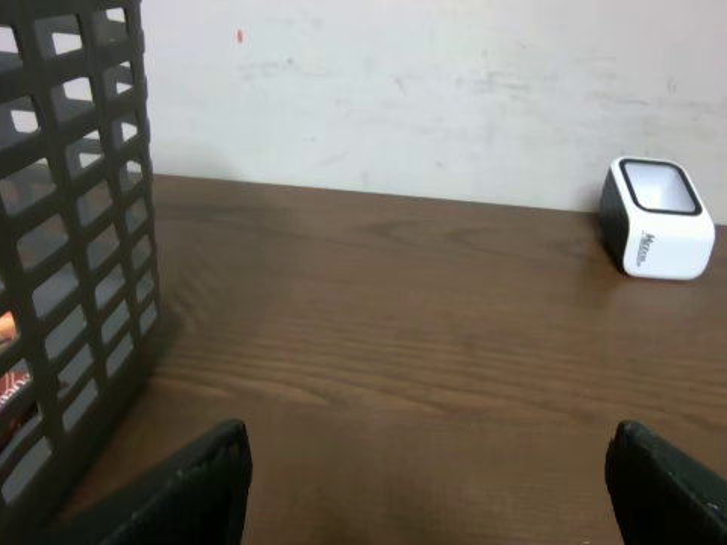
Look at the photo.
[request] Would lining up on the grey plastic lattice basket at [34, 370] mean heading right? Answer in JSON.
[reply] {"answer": false}
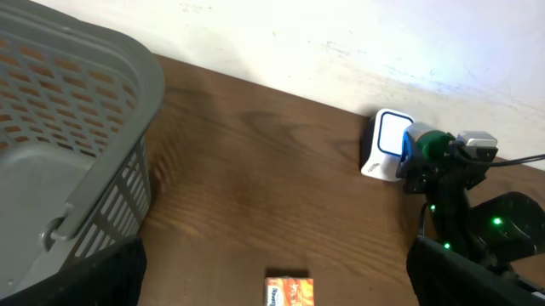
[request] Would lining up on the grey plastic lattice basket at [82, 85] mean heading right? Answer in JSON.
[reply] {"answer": false}
